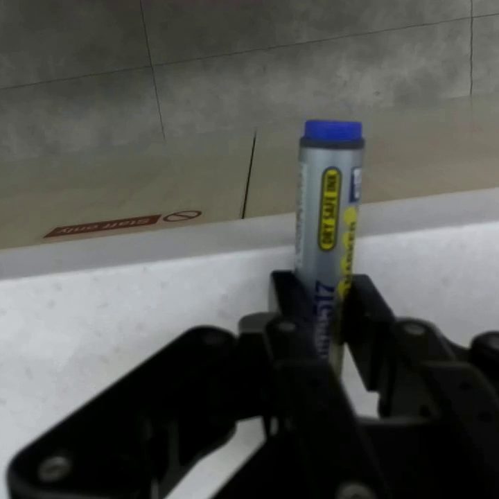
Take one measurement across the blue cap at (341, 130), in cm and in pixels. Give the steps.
Actual size ≈ 1.6 cm
Edges: (305, 129), (362, 132)
Size in the image = √((362 - 305)² + (132 - 129)²) = 57 px
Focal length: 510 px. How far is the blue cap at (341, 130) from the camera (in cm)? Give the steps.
Distance from the camera = focal length × actual size / size in the image = 510 × 1.6 / 57 = 14.3 cm
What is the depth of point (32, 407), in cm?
20.4
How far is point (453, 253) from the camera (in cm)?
17.3
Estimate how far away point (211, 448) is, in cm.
11.9
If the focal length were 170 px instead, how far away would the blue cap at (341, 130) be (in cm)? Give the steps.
Distance from the camera = focal length × actual size / size in the image = 170 × 1.6 / 57 = 4.8 cm
